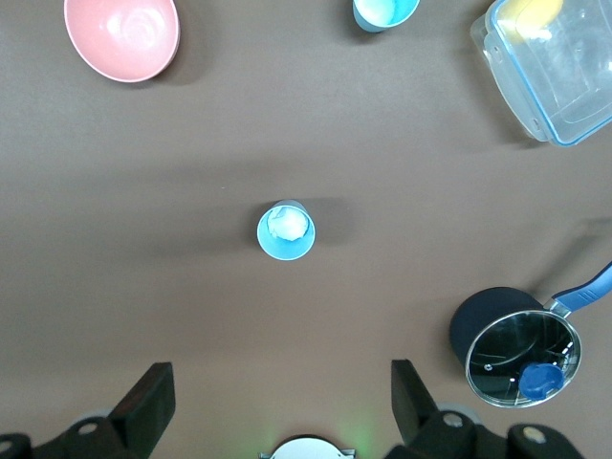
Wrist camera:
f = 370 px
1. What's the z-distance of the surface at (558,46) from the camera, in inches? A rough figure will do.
18 inches.
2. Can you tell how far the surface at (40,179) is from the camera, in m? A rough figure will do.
0.55 metres.
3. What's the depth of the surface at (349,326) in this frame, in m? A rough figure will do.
0.62 metres.
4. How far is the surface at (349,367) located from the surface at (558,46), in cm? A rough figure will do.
56 centimetres.
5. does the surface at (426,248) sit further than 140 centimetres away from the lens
No.
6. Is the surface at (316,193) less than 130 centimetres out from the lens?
Yes.
